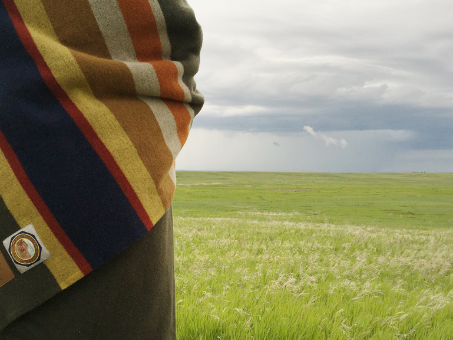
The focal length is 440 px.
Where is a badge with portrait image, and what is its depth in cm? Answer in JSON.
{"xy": [26, 248], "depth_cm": 84.8}
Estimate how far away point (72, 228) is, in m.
0.842
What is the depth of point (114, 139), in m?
0.850
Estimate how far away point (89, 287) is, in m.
0.879
